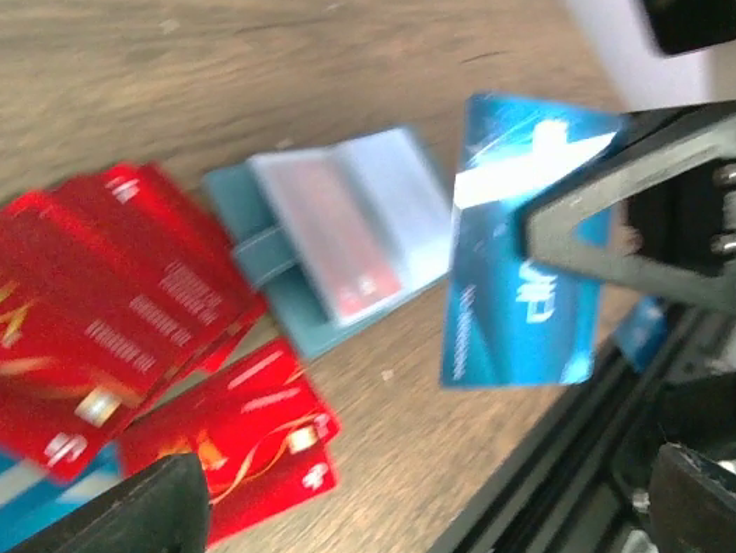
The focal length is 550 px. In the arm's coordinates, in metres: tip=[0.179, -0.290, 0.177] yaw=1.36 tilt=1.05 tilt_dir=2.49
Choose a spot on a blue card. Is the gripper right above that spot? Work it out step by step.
Blue card: at (522, 317)
Going straight down, the gripper lands at: (181, 527)
Error right in the picture ≈ 0.053 m
Error up in the picture ≈ 0.053 m
Picture right, in the arm's axes = (cos(yaw), sin(yaw)) = (cos(1.36), sin(1.36)) = (0.209, 0.978)
Picture up, in the arm's axes = (-sin(yaw), cos(yaw)) = (-0.978, 0.209)
Move = error right × picture right + error up × picture up = 0.053 × (0.209, 0.978) + 0.053 × (-0.978, 0.209) = (-0.041, 0.063) m
Target = tip + move = (0.179, -0.290) + (-0.041, 0.063) = (0.138, -0.227) m
Distance to move = √((-0.041)² + 0.063²) = 0.075 m
Lined up (within 0.02 m)? 0.075 ≥ 0.02, so no
